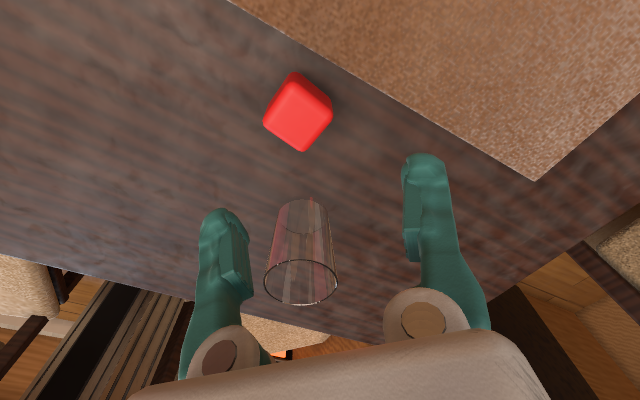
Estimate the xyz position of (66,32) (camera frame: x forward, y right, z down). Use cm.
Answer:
(23.5, -21.9, -14.5)

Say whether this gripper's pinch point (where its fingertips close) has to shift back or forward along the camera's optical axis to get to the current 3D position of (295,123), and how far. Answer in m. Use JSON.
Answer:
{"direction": "forward", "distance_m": 0.115}

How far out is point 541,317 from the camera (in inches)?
65.03

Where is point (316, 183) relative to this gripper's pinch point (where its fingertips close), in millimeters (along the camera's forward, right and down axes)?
(213, -4, -21)

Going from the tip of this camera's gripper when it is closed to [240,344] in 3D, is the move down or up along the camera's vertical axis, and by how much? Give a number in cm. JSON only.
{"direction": "down", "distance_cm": 3.6}

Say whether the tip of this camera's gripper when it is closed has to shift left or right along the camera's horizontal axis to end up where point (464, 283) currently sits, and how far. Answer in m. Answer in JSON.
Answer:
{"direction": "right", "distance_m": 0.036}

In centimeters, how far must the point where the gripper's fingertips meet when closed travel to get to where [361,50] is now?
18.3

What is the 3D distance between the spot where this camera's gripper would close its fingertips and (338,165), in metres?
0.204

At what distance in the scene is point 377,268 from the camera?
1.433 feet

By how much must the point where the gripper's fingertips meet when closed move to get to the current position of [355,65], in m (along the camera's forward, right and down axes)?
(0.127, 0.033, -0.124)

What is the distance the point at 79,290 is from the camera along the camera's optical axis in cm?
166.3

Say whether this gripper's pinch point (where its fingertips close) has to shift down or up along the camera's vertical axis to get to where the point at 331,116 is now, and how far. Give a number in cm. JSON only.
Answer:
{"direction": "up", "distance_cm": 7.3}

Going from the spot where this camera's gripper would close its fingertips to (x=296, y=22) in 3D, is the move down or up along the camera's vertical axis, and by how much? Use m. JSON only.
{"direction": "up", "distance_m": 0.149}

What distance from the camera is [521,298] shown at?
161.8cm

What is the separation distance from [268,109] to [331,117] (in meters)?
0.055

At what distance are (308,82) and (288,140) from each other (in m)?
0.057

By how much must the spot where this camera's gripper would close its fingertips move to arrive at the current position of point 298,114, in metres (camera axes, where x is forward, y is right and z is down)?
(0.110, -0.018, -0.073)

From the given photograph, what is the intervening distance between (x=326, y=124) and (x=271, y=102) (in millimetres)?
55

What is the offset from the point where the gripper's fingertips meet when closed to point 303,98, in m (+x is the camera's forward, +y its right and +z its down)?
(0.103, -0.013, -0.084)

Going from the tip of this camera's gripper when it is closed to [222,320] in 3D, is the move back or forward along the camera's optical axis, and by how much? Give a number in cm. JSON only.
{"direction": "back", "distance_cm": 4.3}
